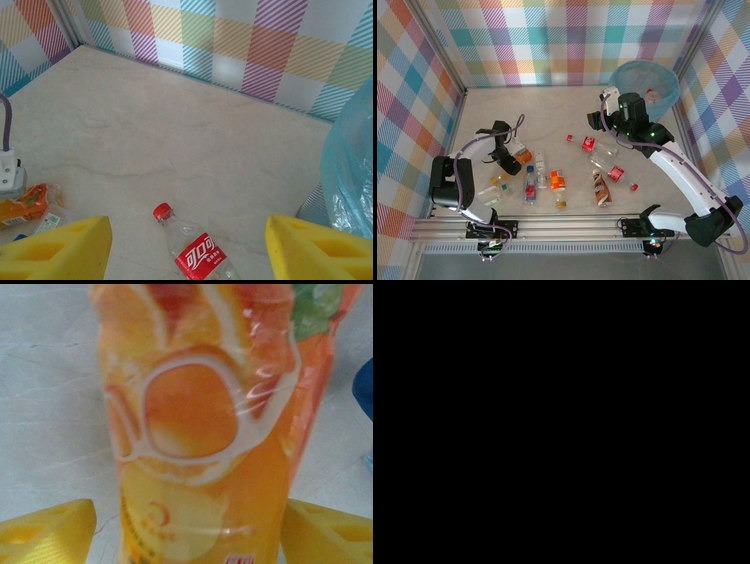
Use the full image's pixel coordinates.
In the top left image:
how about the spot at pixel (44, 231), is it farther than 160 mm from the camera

yes

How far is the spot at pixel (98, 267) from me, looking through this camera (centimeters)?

The camera is 8.1 cm from the spot at pixel (98, 267).

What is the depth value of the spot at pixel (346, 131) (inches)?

It's 7.6 in away.

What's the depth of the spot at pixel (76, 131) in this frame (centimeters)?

54.2 cm, roughly.

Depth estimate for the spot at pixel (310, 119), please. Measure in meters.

Depth: 0.528 m.

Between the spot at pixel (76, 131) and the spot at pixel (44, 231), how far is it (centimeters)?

approx 25.8 cm

